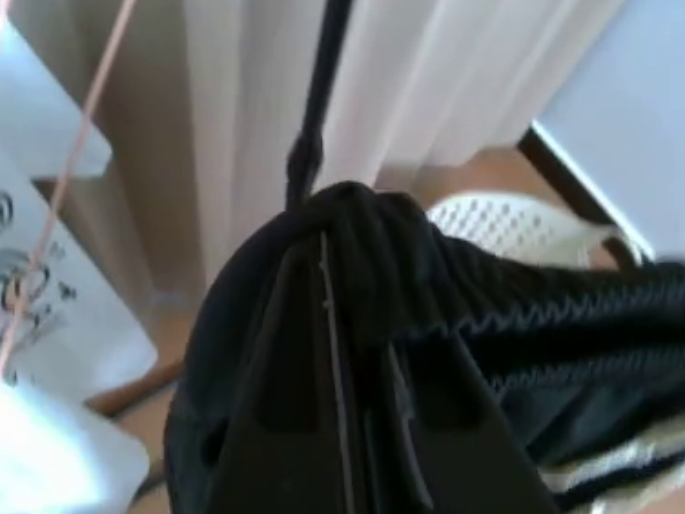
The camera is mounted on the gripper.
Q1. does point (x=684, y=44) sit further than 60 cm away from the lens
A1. Yes.

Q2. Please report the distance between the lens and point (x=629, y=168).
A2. 147 cm.

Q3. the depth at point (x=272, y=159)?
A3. 103 cm.

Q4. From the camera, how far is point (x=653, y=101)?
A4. 135 cm.

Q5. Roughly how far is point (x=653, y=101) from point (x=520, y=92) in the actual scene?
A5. 28 cm.

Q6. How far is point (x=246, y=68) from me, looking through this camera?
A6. 84 cm.

